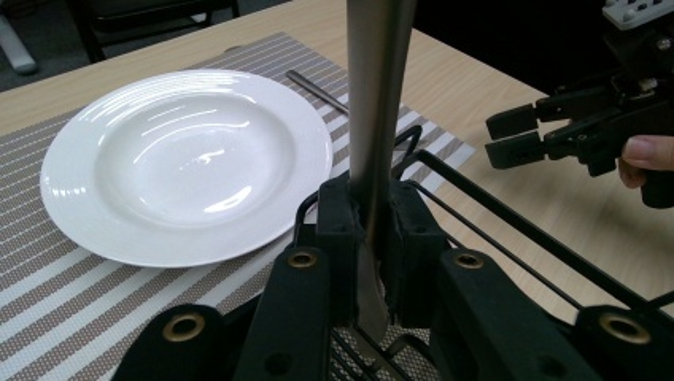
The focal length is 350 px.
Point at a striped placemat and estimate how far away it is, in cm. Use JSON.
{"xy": [80, 300], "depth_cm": 22.1}
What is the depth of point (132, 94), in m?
0.30
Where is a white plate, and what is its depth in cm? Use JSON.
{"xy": [186, 164], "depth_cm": 29.2}
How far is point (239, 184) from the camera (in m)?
0.28
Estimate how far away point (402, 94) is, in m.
0.41
